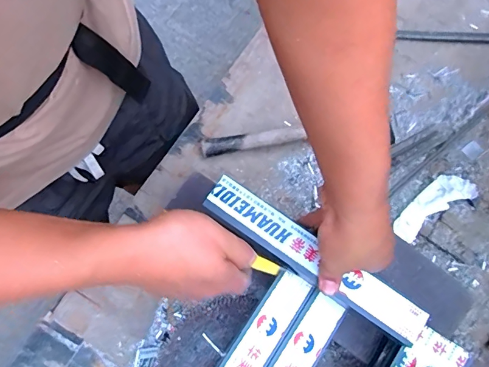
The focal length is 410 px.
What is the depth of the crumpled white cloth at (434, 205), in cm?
66.9
